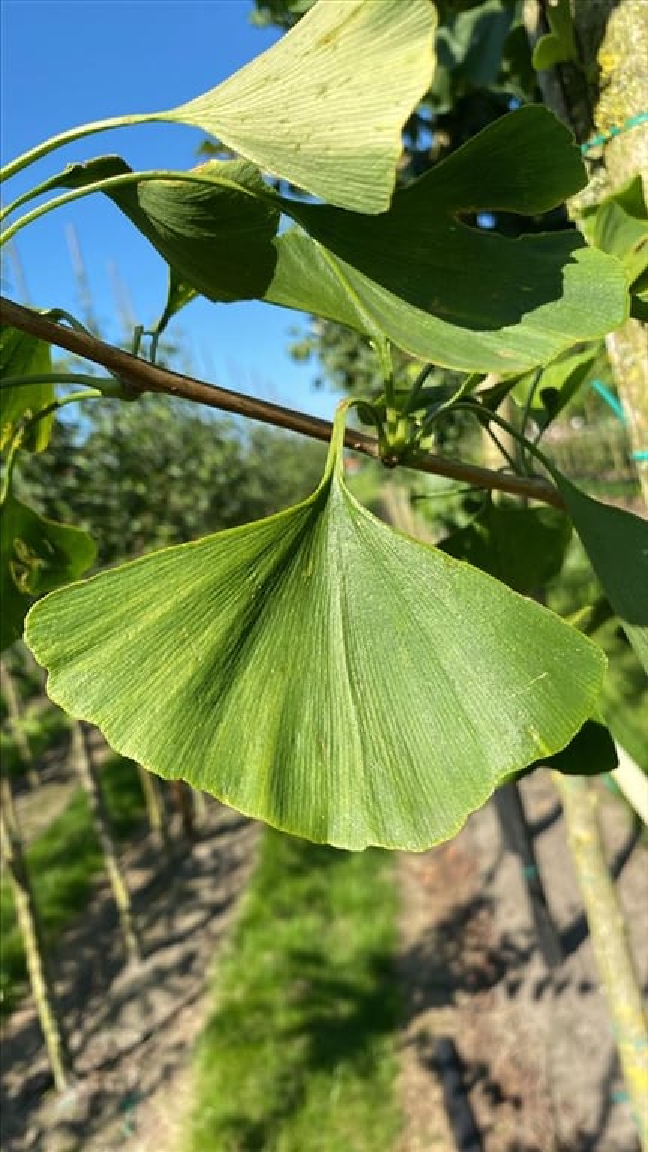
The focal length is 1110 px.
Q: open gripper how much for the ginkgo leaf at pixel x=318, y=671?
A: About 7.8 cm across.
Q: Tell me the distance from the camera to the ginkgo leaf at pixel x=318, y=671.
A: I'd say 15.2 cm.
